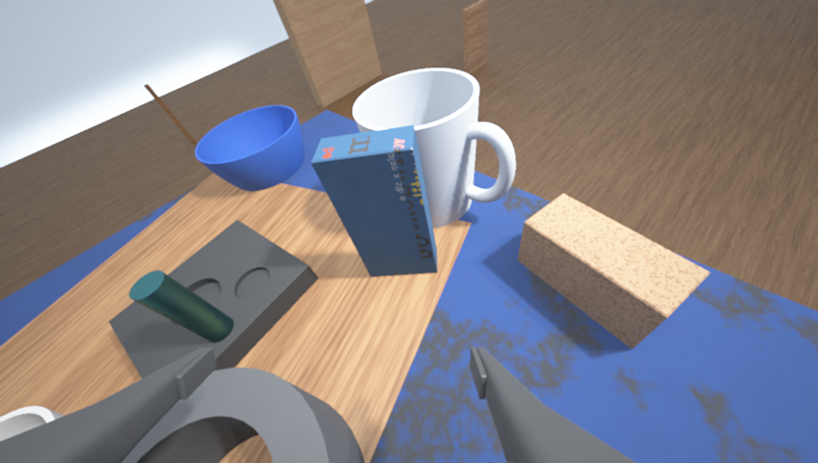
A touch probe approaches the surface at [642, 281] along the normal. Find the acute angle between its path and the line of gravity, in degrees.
about 0 deg
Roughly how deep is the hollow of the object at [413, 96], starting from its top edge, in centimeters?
about 9.0 cm
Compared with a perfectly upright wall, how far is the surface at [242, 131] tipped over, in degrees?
about 13 deg
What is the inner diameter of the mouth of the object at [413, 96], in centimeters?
about 7.7 cm
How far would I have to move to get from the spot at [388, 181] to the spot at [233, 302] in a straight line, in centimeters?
about 14.4 cm
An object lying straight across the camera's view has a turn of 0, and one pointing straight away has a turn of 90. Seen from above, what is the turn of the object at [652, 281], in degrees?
about 55 deg
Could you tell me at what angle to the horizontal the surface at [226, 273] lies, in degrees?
about 0 deg
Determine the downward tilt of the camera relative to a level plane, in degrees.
about 48 deg
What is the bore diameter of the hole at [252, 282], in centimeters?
about 2.7 cm
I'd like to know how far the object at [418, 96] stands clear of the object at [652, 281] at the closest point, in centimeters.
about 2.7 cm
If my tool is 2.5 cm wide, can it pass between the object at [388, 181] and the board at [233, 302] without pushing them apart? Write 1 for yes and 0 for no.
1
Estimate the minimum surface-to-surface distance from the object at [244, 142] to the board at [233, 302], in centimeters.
about 5.3 cm
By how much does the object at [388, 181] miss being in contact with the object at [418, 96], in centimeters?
about 1.6 cm
